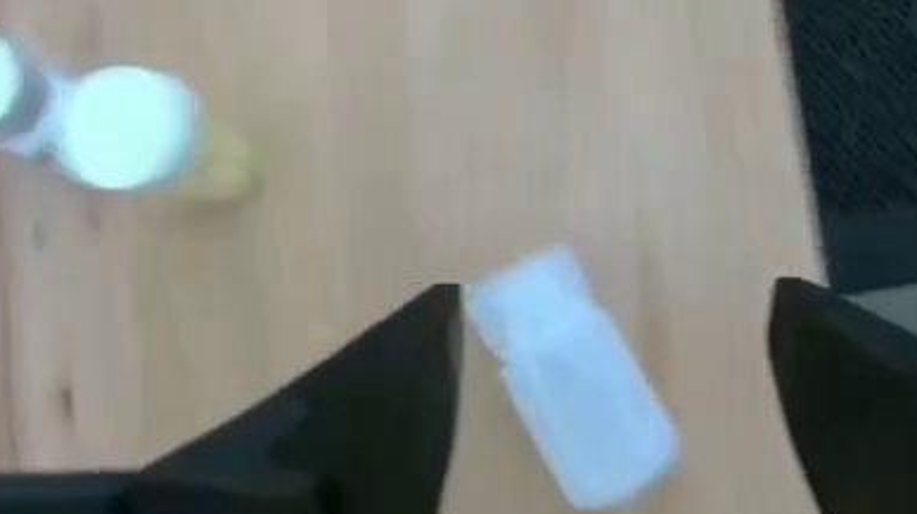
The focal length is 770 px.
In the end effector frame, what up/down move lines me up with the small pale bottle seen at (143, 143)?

7 mm up.

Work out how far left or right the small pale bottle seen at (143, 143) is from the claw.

95 mm to the left, more or less.

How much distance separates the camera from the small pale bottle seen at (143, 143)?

Roughly 161 mm.

